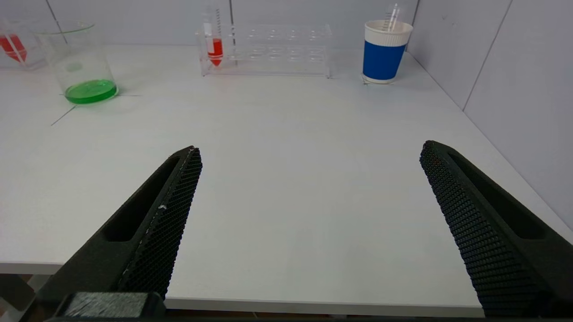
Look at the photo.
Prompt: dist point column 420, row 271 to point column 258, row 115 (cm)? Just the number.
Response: 29

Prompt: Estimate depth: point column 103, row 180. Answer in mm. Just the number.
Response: 310

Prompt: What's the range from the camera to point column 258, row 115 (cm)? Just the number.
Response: 42

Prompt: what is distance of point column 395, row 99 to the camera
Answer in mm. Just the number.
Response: 471

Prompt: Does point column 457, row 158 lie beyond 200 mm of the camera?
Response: no

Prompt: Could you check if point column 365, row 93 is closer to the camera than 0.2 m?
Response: no

